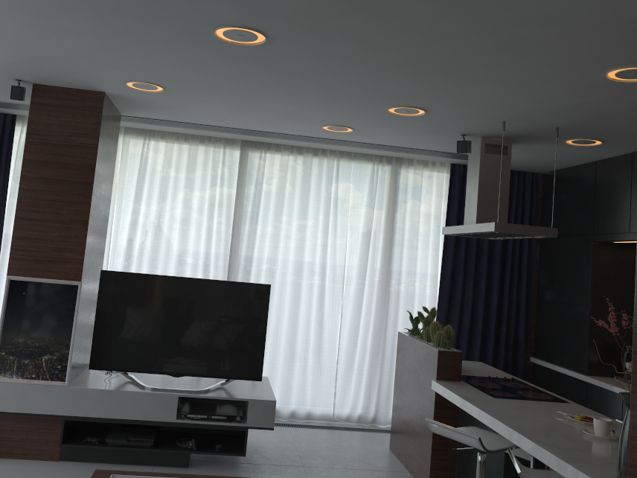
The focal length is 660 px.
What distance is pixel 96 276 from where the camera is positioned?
5100mm

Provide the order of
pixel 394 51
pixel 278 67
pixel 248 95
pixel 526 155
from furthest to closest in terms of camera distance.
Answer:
pixel 526 155 → pixel 248 95 → pixel 278 67 → pixel 394 51

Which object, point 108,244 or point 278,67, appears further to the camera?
point 108,244

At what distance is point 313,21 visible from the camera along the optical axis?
2840mm

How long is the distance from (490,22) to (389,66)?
0.81 metres

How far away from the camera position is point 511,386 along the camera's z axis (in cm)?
463

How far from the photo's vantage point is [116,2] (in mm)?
2807

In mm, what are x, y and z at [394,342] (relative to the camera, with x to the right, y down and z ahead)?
(726, 985, 6392)

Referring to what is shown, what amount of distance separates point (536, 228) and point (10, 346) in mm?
3625

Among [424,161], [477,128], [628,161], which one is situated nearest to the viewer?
[477,128]

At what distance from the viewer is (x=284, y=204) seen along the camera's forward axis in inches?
247

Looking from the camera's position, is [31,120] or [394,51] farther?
[31,120]

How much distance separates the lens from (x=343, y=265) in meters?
6.32

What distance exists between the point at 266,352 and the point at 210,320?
1.50 meters

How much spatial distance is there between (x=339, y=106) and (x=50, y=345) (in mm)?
2546

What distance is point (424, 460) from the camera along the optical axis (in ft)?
15.5

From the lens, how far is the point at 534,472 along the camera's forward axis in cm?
314

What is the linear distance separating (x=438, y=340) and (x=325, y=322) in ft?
5.77

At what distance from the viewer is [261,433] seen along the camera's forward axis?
570cm

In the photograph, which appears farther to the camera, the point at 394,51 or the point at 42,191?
the point at 42,191

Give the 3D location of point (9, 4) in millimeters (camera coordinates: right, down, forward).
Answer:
(-1432, -1084, 2938)

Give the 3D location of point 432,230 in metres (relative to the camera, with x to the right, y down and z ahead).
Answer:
(1.12, -0.09, 6.49)

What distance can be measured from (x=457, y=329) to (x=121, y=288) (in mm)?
3246
